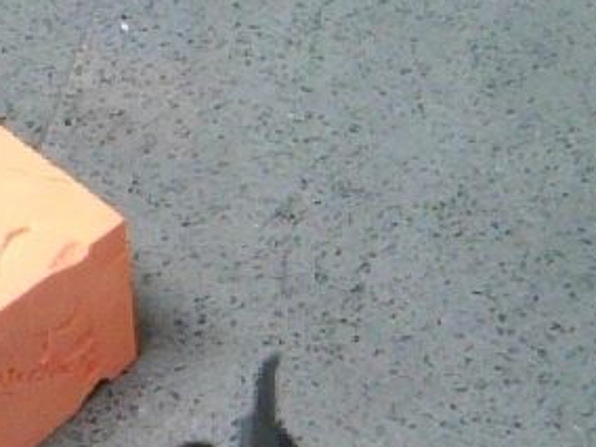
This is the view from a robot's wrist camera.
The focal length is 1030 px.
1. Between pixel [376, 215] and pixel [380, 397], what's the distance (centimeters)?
My estimate is 6.8 cm.
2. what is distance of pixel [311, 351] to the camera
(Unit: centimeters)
Approximately 29.2 cm.
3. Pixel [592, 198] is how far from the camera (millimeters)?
Around 340 mm.
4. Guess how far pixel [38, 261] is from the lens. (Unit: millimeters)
Close to 231 mm.
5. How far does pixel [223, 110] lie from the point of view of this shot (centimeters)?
About 35.7 cm from the camera.
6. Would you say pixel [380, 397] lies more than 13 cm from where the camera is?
yes
